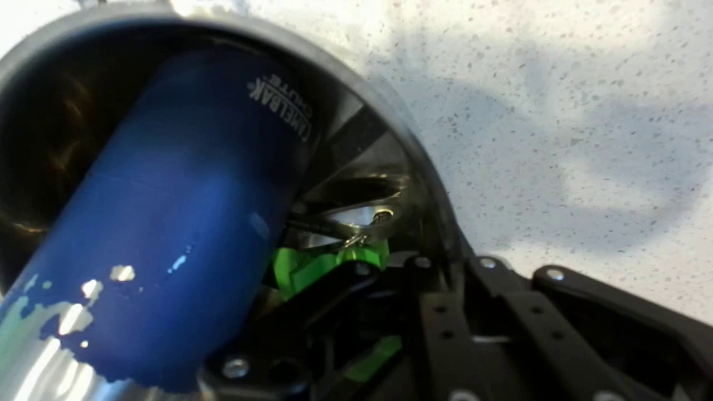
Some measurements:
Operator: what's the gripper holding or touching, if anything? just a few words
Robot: something bright green, it seems
Operator: Please tell me the depth of the blue bottle at (184,194) as seen from the camera. Give it in cm.
Robot: 11.5 cm.
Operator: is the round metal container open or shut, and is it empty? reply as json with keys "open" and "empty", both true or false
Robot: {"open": true, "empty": false}
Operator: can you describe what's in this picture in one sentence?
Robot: a worn blue camelbak bottle lies tilted inside a shiny round metal container on a speckled white surface, with a black gripper reaching in near something bright green.
